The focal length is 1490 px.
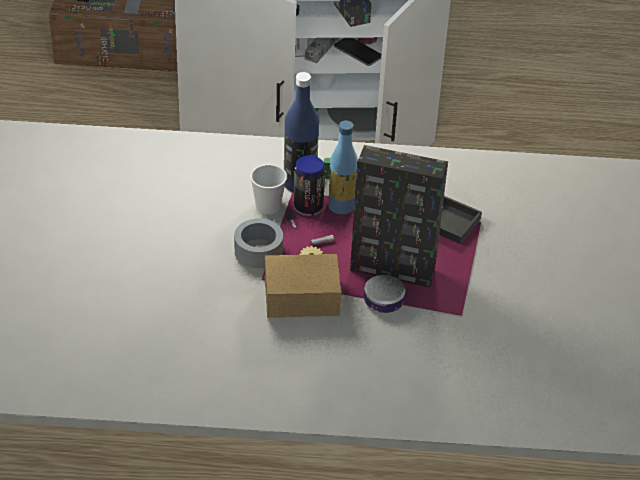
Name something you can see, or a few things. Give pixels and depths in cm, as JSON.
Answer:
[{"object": "cup", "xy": [268, 187], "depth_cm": 323.3}, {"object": "jar", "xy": [309, 185], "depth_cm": 322.8}]

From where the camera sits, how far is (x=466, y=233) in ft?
10.69

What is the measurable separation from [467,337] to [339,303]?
0.27m

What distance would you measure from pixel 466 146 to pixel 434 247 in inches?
72.68

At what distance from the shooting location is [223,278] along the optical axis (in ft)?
10.34

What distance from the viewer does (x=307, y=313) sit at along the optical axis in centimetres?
306.9

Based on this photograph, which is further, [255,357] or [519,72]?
[519,72]

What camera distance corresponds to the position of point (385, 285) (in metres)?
3.10

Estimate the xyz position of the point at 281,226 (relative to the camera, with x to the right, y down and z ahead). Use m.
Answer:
(-0.085, -0.030, 3.271)

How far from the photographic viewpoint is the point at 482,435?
2868mm

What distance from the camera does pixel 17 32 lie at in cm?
523.8

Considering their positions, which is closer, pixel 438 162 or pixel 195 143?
pixel 438 162

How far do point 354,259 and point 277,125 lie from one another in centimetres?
146.2

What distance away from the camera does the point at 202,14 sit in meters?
4.41

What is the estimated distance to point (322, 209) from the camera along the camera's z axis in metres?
3.31

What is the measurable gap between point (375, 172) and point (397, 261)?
0.24 metres

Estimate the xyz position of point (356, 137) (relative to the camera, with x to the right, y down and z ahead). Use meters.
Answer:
(0.119, -0.336, 4.866)

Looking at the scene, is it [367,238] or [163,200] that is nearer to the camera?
[367,238]
